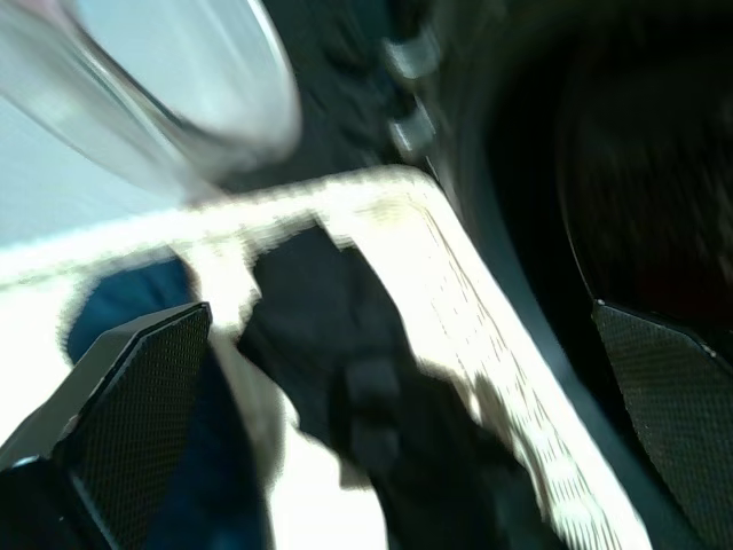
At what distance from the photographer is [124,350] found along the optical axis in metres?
0.07

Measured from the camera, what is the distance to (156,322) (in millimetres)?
85

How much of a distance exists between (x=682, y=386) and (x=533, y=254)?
0.29 metres

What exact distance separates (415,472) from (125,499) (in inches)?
10.53

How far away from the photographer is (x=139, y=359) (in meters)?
0.07

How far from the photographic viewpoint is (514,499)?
293mm

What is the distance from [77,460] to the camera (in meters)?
0.06

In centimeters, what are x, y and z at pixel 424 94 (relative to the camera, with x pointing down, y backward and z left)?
(-12.3, -30.5, -4.1)

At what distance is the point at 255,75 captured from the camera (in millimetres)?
309

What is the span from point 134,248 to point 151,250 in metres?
0.01

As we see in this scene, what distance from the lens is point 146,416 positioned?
7.6 centimetres

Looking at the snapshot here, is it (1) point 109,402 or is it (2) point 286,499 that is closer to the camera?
(1) point 109,402

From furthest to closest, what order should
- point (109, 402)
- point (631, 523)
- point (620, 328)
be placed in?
1. point (631, 523)
2. point (620, 328)
3. point (109, 402)

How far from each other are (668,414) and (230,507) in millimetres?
273

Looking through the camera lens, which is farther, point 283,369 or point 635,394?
point 283,369

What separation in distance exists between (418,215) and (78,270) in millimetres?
264

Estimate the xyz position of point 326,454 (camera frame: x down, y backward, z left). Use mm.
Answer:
(130, -320, 26)

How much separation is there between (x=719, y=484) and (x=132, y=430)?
0.304 ft

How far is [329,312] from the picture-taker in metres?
0.32

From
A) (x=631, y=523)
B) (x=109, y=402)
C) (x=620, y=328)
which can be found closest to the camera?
(x=109, y=402)

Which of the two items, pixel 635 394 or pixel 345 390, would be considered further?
pixel 345 390

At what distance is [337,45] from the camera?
10.44 inches

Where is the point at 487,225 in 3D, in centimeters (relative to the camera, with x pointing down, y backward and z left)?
(-3.7, -34.1, -9.4)
